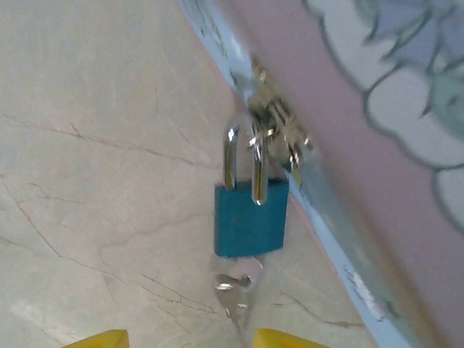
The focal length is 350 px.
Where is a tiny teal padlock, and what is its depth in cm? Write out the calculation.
Position in the image: (249, 206)
Endpoints: (215, 187), (287, 188)
Size in the image = sqrt((287 - 215)^2 + (188 - 187)^2) = 72 px
Actual size ≈ 2.5 cm
Distance from the camera = focal length * actual size / size in the image = 350 * 2.5 / 72 = 12.2 cm
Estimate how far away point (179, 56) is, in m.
0.14
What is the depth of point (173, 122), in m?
0.14
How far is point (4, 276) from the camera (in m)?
0.15
